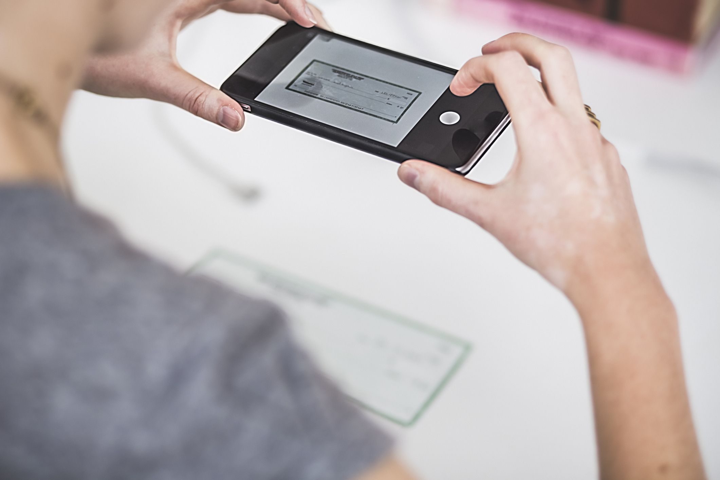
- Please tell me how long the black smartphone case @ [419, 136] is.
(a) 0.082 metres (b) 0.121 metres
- b
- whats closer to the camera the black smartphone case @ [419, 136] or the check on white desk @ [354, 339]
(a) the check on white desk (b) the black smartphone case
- b
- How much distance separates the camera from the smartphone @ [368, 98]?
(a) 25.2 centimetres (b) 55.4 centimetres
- b
